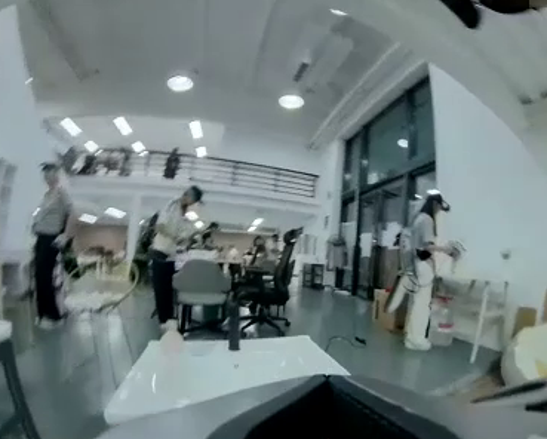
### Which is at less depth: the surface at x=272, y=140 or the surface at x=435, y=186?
Looks like the surface at x=435, y=186.

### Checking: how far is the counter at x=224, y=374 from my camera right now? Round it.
0.5 m.

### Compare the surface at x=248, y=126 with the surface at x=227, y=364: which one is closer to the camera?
Closer: the surface at x=227, y=364

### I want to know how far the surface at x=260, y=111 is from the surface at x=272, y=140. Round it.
Roughly 0.9 m in a straight line.

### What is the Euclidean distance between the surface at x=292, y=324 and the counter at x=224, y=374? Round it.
Somewhere around 2.3 m.

